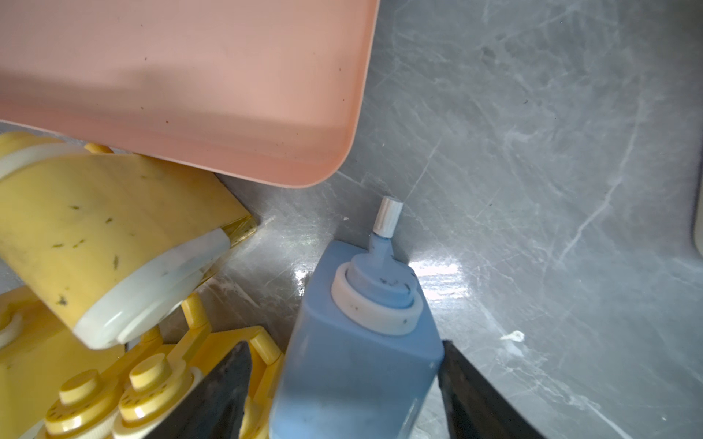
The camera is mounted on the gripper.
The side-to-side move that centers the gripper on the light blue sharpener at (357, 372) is 0.4 centimeters to the right.
